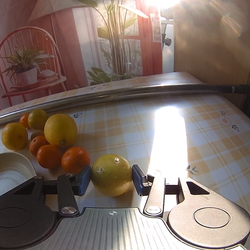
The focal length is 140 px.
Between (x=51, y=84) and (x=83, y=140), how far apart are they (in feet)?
1.976

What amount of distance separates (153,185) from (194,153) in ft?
0.465

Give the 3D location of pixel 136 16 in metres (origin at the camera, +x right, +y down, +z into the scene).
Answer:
(0.063, -0.489, 0.516)

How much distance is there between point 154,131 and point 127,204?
0.420ft

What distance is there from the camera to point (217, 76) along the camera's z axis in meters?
0.417

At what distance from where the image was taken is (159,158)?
0.639ft

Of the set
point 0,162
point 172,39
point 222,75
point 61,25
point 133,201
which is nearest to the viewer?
point 133,201

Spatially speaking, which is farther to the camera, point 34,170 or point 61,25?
point 61,25

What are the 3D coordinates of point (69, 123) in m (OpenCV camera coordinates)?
(-0.084, -0.002, 0.206)

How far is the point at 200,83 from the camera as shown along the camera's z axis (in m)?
0.323

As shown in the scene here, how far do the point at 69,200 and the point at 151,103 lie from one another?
0.275 m

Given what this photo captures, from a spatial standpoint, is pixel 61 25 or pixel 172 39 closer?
pixel 61 25

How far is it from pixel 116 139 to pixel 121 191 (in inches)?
4.60

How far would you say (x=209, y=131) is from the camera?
226 mm

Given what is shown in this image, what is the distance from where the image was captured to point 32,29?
476 mm

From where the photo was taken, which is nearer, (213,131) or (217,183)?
(217,183)

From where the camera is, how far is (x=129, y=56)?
0.631 meters

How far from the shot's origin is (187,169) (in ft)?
0.570

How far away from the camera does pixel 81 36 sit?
0.557 m

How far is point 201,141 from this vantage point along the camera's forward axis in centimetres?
21.1

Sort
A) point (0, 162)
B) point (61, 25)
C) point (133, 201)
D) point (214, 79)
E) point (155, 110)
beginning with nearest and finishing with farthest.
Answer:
point (133, 201)
point (0, 162)
point (155, 110)
point (214, 79)
point (61, 25)

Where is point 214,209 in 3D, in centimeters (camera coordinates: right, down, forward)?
(4.5, 3.9, 5.1)

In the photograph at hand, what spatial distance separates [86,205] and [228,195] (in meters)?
0.181
